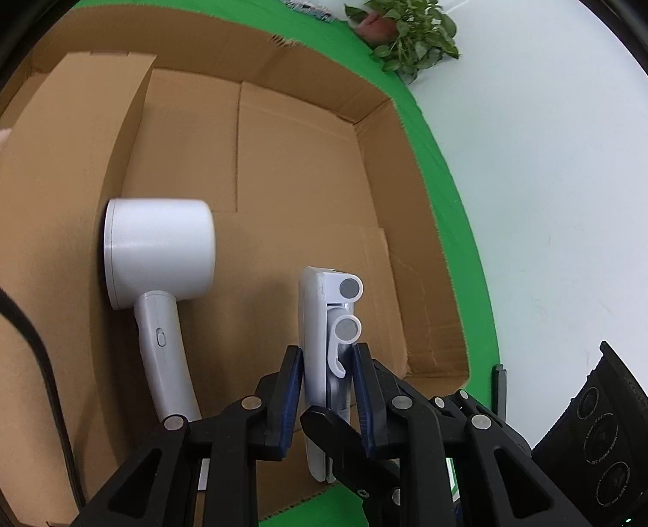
1. Checking: how far is pixel (111, 368) from my camera right now?
That's 4.1 in.
2. pixel (226, 394) vs pixel (516, 294), which is further away
Pixel (516, 294), I'd say.
3. I need to know which is nearer the camera, pixel (218, 391) or pixel (487, 176).
Looks like pixel (218, 391).
4. If you measured from the camera, would pixel (354, 230) or pixel (273, 164) be closer?
Pixel (273, 164) is closer.
5. Using depth, how far is pixel (487, 176) from pixel (218, 391)?
Straight line: 29.0 in.
6. I want to know how far pixel (516, 294) is from pixel (354, 230).
Close to 20.5 in.
7. Tell me the distance between pixel (273, 164) and pixel (111, 368).
It's about 8.2 in.
